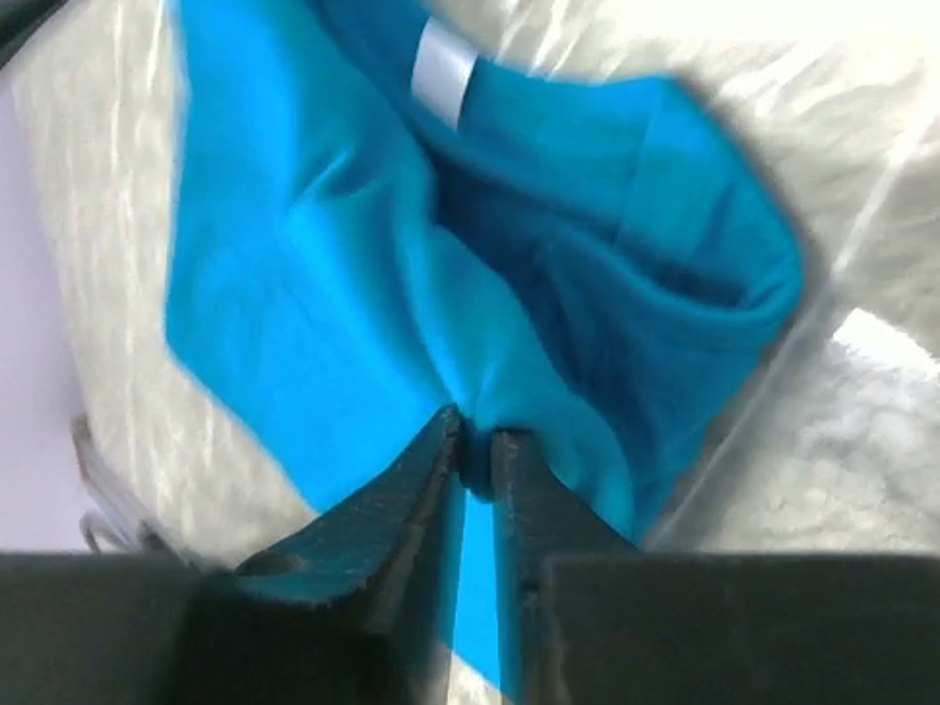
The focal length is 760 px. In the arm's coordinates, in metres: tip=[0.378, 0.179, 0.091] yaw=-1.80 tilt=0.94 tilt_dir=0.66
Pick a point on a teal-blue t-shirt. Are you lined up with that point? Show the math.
Teal-blue t-shirt: at (561, 260)
Going straight down, the gripper lands at: (656, 351)
Error right in the picture ≈ -0.032 m
Error up in the picture ≈ 0.017 m
Picture right, in the arm's axes = (cos(yaw), sin(yaw)) = (cos(-1.80), sin(-1.80)) = (-0.227, -0.974)
Picture up, in the arm's axes = (-sin(yaw), cos(yaw)) = (0.974, -0.227)
Move = error right × picture right + error up × picture up = -0.032 × (-0.227, -0.974) + 0.017 × (0.974, -0.227) = (0.024, 0.027) m
Goal = tip + move = (0.378, 0.179) + (0.024, 0.027) = (0.402, 0.206) m
Distance to move = √(0.024² + 0.027²) = 0.036 m
Lined up (within 0.02 m)? 0.036 ≥ 0.02, so no
